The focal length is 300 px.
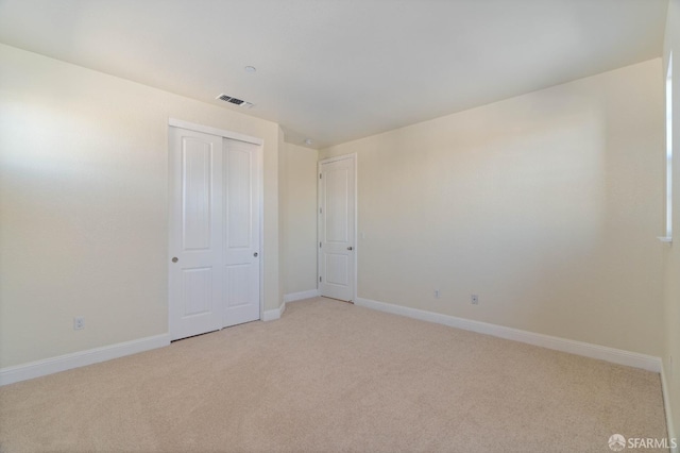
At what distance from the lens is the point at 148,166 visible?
128 inches

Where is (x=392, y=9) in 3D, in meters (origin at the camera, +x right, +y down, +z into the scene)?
(0.36, -1.50, 2.07)

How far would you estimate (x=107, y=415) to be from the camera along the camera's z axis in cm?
209

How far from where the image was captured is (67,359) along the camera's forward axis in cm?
276

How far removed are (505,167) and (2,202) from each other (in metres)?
4.95

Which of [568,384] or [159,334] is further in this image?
[159,334]

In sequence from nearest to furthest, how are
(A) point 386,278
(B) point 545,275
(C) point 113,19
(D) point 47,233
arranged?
(C) point 113,19, (D) point 47,233, (B) point 545,275, (A) point 386,278

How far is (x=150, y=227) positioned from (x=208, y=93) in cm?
163

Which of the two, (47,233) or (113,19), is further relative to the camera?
(47,233)

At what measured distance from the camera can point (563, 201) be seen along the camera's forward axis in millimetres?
3158

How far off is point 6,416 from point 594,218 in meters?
5.10

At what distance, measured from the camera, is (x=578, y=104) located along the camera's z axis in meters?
3.07

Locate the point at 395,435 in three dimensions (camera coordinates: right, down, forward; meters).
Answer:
(0.35, 1.31, 1.87)

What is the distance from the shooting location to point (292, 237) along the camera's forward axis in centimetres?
547

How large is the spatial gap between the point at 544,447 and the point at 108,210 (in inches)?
159

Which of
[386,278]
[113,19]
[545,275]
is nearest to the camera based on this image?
[113,19]

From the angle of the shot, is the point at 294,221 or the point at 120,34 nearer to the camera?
the point at 120,34

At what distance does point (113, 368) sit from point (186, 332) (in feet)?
2.70

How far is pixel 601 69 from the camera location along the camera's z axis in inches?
113

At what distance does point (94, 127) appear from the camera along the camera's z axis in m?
2.93

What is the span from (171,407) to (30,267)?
1.82 metres

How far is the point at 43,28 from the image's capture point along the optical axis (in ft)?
7.55

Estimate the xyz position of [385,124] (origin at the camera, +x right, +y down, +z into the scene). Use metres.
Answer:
(0.67, -1.51, 4.47)
